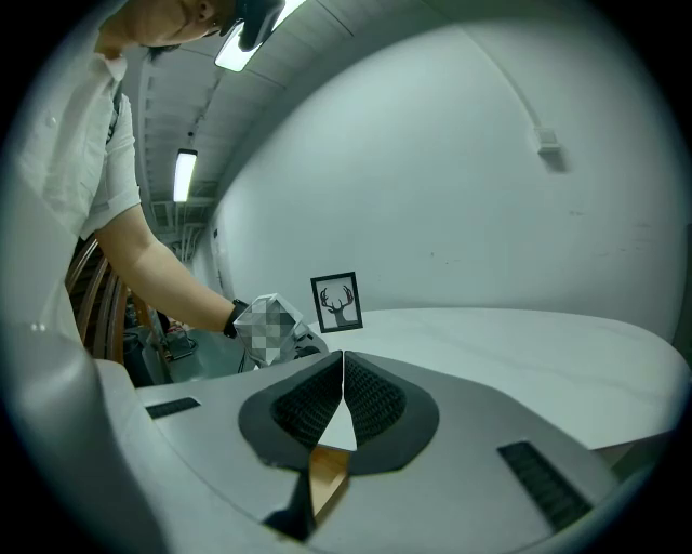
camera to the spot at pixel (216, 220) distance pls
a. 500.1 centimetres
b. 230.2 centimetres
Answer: b
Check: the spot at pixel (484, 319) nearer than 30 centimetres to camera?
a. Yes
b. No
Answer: b
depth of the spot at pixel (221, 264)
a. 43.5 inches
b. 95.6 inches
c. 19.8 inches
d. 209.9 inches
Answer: b
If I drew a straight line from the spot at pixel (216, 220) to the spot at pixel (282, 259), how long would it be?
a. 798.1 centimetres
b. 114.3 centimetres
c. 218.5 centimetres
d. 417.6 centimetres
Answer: c
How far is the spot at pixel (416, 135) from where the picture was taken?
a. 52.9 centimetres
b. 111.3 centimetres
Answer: a
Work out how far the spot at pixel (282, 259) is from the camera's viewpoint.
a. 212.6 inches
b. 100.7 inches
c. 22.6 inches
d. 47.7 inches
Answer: d
